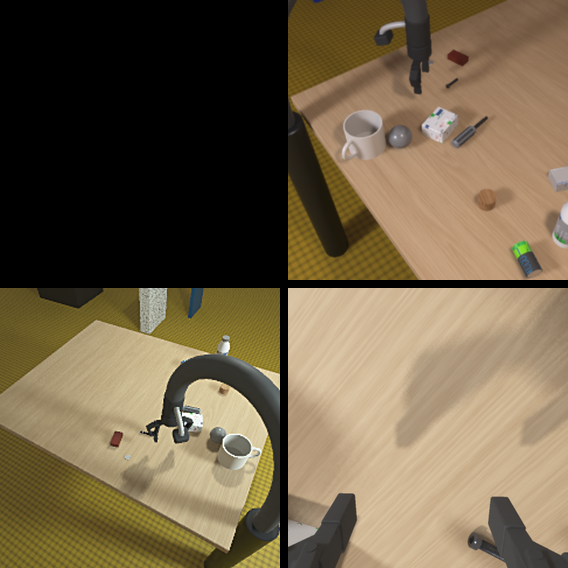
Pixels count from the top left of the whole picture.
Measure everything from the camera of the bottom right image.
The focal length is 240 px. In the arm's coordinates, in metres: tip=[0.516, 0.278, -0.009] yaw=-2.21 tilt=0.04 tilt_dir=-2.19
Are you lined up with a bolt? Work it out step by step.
Bolt: pixel (483, 545)
Going straight down, the gripper lands at: (419, 469)
Error right in the picture ≈ 0.050 m
Error up in the picture ≈ -0.061 m
Picture right, in the arm's axes = (cos(yaw), sin(yaw)) = (cos(-2.21), sin(-2.21)) = (-0.597, -0.803)
Picture up, in the arm's axes = (-sin(yaw), cos(yaw)) = (0.803, -0.597)
Move = error right * picture right + error up * picture up = 0.050 * (-0.597, -0.803) + (-0.061) * (0.803, -0.597) = (-0.079, -0.004) m
New position = tip + move = (0.516, 0.278) + (-0.079, -0.004) = (0.437, 0.274) m
Length of the move = sqrt((-0.079)^2 + (-0.004)^2) = 0.079 m
Lined up (within 0.02 m)? 0.079 >= 0.02, so no
